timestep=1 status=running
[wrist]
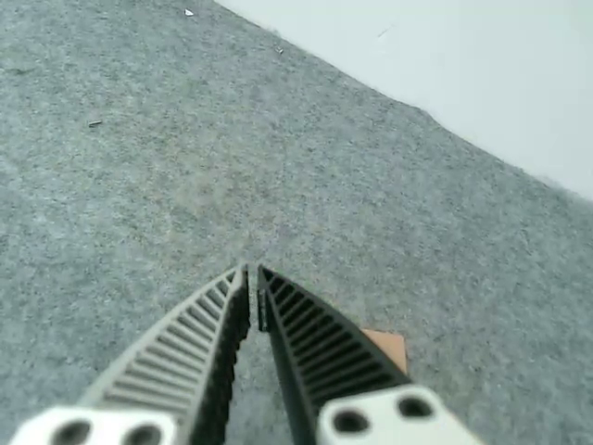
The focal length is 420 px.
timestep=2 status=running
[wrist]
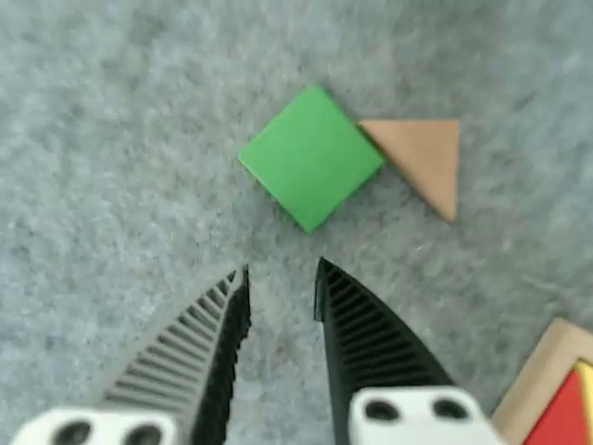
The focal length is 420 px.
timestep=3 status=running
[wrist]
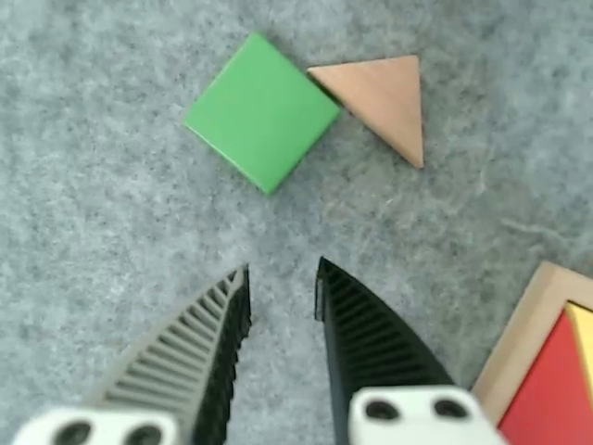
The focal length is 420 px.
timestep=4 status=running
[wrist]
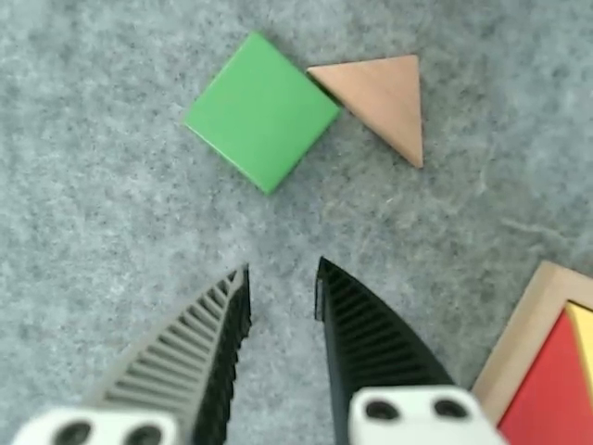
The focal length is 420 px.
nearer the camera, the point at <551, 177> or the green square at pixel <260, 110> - The green square at pixel <260, 110>
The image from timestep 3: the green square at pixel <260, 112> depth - 12.6 cm
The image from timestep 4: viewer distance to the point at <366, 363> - 8.9 cm
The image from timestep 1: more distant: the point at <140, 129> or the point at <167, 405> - The point at <140, 129>
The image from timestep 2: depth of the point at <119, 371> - 8.5 cm
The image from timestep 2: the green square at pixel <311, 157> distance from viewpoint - 13.5 cm
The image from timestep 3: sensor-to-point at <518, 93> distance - 14.2 cm
